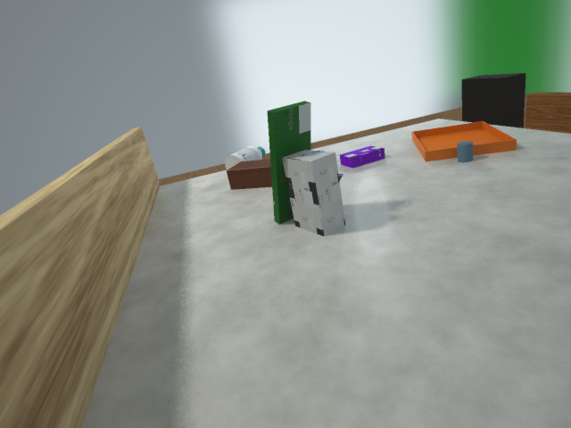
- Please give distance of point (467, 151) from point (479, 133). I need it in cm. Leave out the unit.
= 21.1
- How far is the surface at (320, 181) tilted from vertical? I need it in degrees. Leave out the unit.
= 0
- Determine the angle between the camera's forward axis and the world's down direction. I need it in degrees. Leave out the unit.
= 69
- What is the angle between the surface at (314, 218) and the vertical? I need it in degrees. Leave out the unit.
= 0
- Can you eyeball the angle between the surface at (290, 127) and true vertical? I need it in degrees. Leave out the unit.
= 14
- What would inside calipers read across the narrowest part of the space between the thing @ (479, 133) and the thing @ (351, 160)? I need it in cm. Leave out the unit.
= 7.2
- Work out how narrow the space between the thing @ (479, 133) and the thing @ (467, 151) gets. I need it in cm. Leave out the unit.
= 1.1
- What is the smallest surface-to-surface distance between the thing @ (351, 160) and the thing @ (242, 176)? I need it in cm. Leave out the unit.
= 12.5
